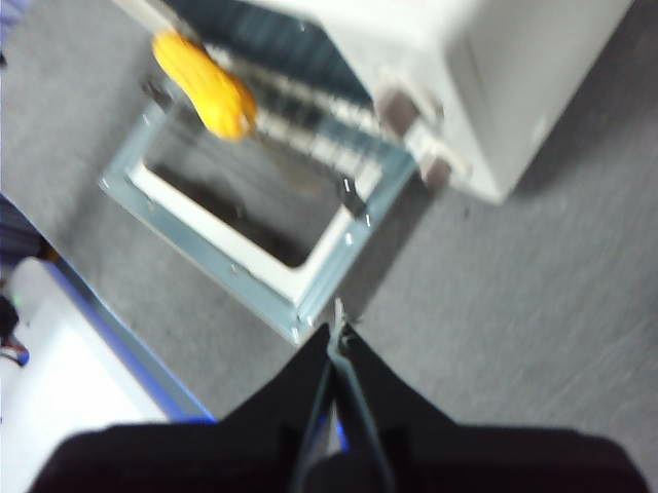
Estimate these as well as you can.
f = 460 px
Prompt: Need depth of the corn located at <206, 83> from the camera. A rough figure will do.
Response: approximately 328 millimeters

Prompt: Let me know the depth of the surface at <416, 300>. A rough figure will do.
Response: approximately 344 millimeters

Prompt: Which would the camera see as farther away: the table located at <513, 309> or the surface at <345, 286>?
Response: the surface at <345, 286>

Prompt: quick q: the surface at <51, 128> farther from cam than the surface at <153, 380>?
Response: yes

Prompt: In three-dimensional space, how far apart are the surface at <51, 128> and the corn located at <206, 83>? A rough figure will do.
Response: approximately 384 millimeters

